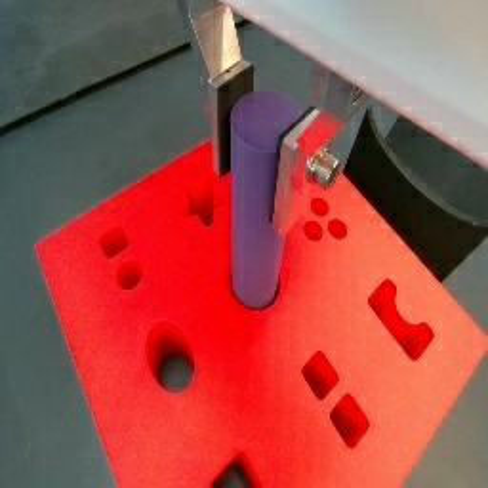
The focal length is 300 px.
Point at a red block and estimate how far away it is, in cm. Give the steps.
Position in the image: (359, 357)
Endpoints: (85, 392), (426, 270)
Size in pixels = √((426 − 85)² + (392 − 270)²) = 362 px
Real size ≈ 23.9 cm
Depth = focal length × real size / size in pixels = 300 × 23.9 / 362 = 19.8 cm
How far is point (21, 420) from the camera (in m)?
0.207
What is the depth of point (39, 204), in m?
0.282
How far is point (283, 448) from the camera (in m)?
0.166
